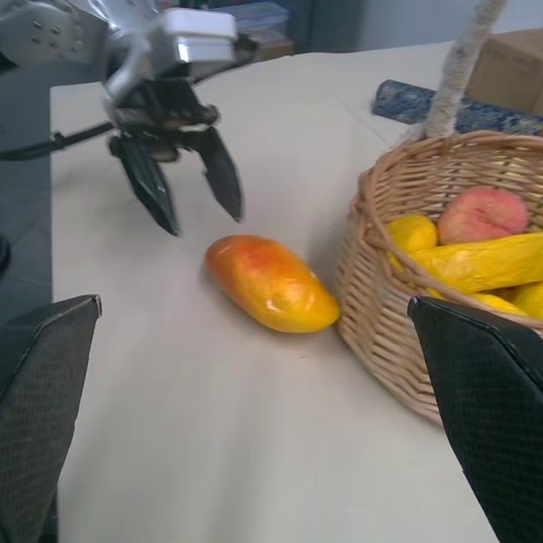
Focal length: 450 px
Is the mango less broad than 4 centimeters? No.
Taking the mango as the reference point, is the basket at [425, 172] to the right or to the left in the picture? Right.
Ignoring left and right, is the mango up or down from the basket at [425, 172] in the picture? Down.
